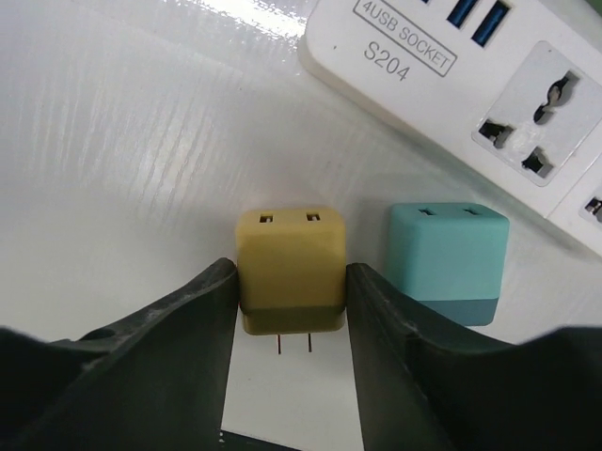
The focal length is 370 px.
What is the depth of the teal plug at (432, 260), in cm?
13.9
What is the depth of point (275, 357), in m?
0.179
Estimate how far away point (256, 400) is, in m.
0.188
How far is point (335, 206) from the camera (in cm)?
15.4
